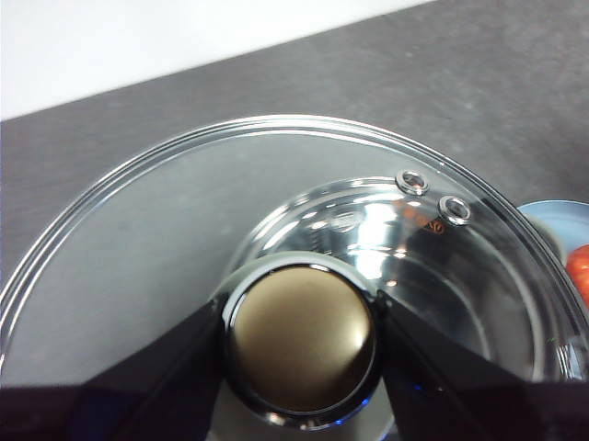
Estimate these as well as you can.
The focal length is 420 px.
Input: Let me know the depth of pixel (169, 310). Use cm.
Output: Roughly 16.7 cm
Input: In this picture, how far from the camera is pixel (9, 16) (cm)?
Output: Roughly 55.3 cm
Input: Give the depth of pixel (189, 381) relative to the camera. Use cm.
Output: Roughly 9.2 cm
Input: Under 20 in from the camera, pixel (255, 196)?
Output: Yes
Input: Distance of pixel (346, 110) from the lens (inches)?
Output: Roughly 24.7 in
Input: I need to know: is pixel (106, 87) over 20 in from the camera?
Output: Yes
